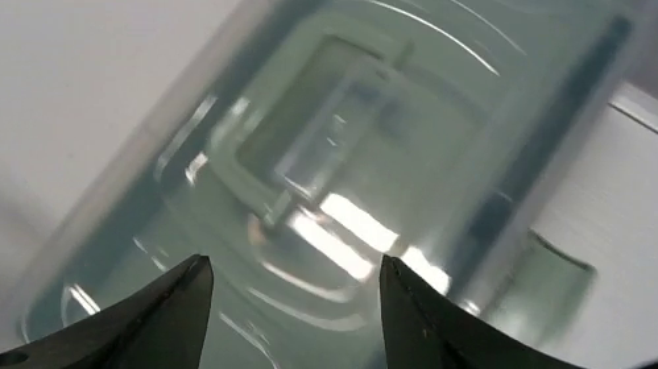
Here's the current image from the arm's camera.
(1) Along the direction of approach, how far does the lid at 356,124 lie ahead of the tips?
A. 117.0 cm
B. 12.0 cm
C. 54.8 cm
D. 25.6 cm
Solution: B.
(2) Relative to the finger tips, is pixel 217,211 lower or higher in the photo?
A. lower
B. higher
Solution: B.
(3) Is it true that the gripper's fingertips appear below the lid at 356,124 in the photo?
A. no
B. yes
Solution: B.
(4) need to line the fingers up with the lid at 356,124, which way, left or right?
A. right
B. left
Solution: A.
